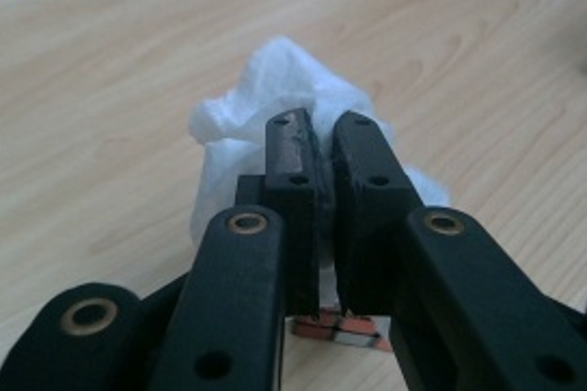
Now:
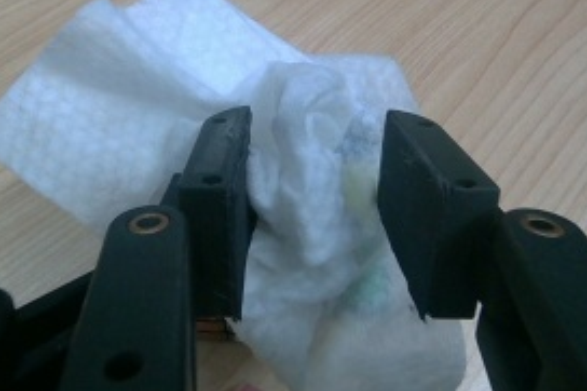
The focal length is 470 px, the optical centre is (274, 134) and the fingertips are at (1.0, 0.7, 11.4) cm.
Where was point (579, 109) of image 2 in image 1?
out of view
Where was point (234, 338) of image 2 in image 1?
[336, 335]
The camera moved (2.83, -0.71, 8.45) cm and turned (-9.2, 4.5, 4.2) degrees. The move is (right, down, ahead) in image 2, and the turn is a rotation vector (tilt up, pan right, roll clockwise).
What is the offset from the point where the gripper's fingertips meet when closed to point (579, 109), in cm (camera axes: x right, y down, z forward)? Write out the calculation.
Match in image 1: out of view, so can't triangulate
Estimated depth: about 20.8 cm
Right of the camera = (x - centre x) * depth / focal length = (579 - 274) * 20.8 / 470 = 13.5 cm
Down from the camera = (y - centre y) * depth / focal length = (109 - 134) * 20.8 / 470 = -1.1 cm
From the fingertips = (right, down, depth) - fingertips = (13.5, -1.1, 20.8) - (1.0, 0.7, 11.4) = (12.5, -1.8, 9.4) cm
Would the fingertips close on that exact spot? no
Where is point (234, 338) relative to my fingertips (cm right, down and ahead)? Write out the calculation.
Match in image 1: (336, 335)
Lens distortion: small
With the camera's turn undone = (336, 335) rotated by (9.2, -4.5, -4.2) degrees = (307, 246)
Parallax in y = 246 - 338 = -92 px
Pixels from centre = 246 - 134 = 112 px
Depth = (focal length * move down - pixels from centre * move ahead) / parallax = (470 * (-0.71) - 112 * 8.45) / (-92) = (-333.7 - 946.4) / (-92) = -1280.1 / (-92) = 13.9 cm
Right of the camera = (x - centre x) * depth / focal length = (234 - 274) * 13.9 / 470 = -1.2 cm
Down from the camera = (y - centre y) * depth / focal length = (338 - 134) * 13.9 / 470 = 6.0 cm
From the fingertips = (right, down, depth) - fingertips = (-1.2, 6.0, 13.9) - (1.0, 0.7, 11.4) = (-2.2, 5.3, 2.5) cm
Would the fingertips close on that exact spot? no
